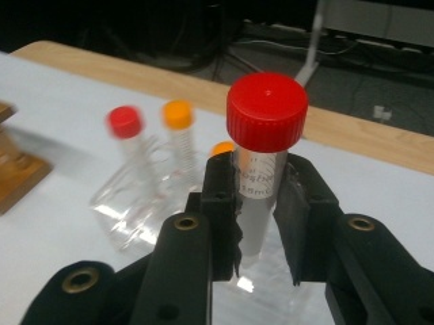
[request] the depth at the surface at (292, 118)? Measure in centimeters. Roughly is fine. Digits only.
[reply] 7
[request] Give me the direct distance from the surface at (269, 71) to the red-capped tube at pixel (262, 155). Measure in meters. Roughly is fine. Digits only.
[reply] 1.70
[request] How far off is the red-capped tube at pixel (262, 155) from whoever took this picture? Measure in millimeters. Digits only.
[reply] 77
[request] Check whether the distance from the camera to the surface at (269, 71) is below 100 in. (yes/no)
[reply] yes
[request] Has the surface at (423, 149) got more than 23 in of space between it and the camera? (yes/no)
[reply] no
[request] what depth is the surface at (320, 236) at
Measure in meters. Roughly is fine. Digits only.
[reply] 0.08
